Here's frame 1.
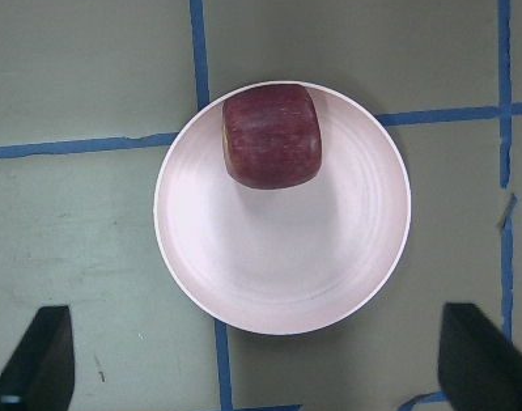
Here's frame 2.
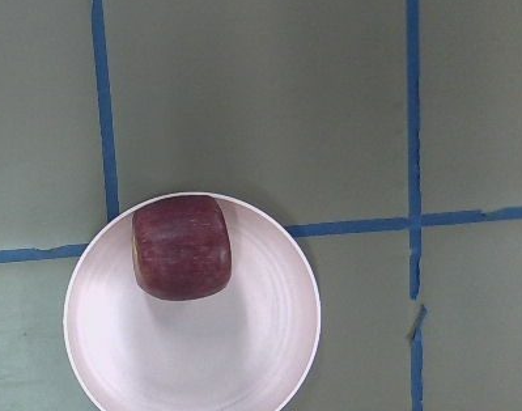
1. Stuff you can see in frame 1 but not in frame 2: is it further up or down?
down
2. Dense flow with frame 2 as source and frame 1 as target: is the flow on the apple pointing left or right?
right
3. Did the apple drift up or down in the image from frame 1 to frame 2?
down
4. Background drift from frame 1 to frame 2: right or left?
left
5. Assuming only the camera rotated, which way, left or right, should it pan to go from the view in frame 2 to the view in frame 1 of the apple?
left
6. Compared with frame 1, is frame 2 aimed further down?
no
